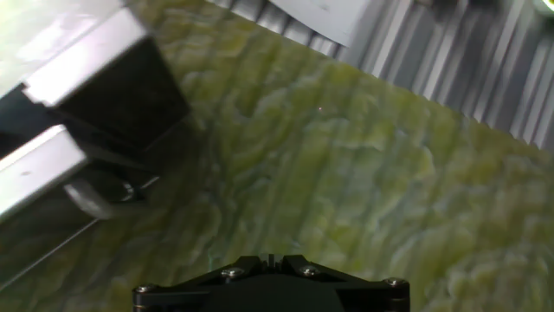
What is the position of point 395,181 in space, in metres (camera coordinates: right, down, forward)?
(0.157, 0.039, 0.532)

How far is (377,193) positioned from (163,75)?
0.328 m

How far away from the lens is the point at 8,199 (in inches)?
9.31

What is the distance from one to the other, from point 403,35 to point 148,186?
1.332ft

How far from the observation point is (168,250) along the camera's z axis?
0.493m

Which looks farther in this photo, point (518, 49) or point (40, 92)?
point (518, 49)

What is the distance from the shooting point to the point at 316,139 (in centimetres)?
52.7

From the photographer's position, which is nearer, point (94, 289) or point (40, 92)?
point (40, 92)

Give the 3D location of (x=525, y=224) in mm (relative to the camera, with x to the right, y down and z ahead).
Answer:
(340, 100, 544)

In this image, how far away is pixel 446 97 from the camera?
21.80 inches

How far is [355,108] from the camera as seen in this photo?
1.762 ft

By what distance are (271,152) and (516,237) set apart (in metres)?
0.356

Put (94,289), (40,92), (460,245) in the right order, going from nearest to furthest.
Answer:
(40,92)
(94,289)
(460,245)

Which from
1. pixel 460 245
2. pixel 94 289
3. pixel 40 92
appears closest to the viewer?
pixel 40 92

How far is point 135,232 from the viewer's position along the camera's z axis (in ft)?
1.612

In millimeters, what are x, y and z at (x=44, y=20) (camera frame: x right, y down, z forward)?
(-147, -83, 246)

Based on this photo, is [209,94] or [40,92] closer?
[40,92]

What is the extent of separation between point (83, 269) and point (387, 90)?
456mm

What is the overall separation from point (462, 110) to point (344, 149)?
0.181 meters

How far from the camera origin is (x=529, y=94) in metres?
0.568

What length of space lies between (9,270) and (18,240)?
0.037m

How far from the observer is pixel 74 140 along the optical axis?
24.7 cm

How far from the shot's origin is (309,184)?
0.520m
